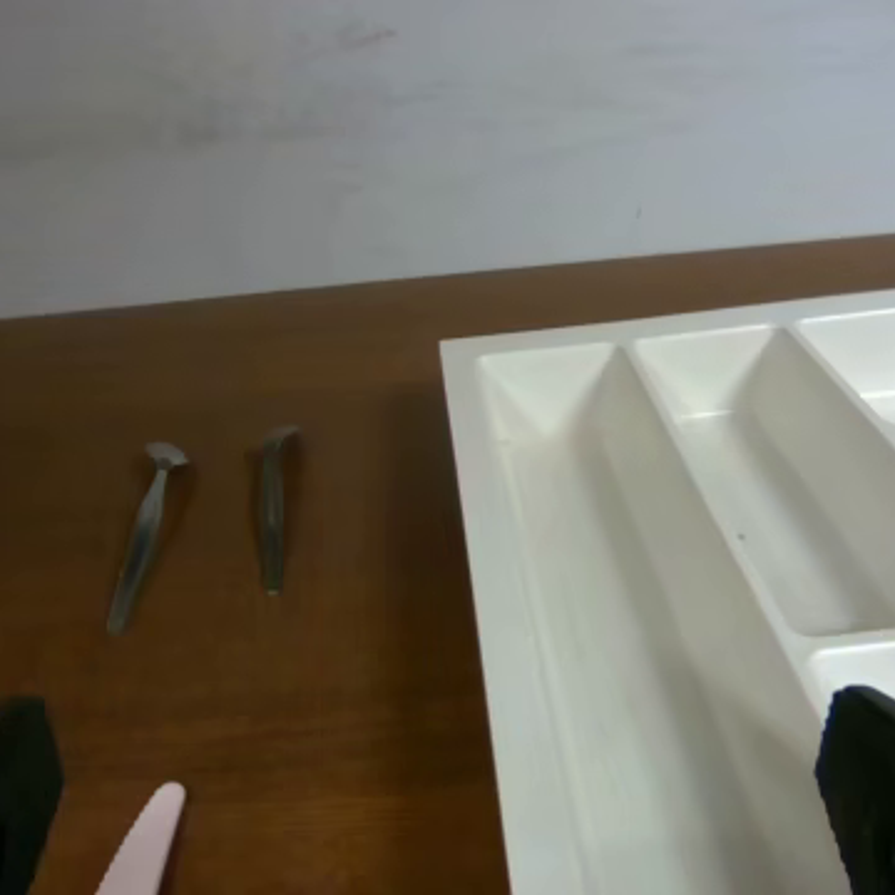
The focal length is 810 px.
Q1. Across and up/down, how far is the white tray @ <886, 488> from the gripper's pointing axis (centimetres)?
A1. Aligning the claw with the white tray @ <886, 488> in the gripper's own frame takes 17.7cm to the right and 8.4cm down.

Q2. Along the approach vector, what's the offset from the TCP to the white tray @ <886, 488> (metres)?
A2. 0.212m more.

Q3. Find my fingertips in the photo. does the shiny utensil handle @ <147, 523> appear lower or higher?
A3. The shiny utensil handle @ <147, 523> is higher in the photo.

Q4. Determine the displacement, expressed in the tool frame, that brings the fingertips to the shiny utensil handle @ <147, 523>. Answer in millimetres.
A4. The gripper should go 147mm to the left, 135mm down and 269mm forward.

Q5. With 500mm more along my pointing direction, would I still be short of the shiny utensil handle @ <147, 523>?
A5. nope

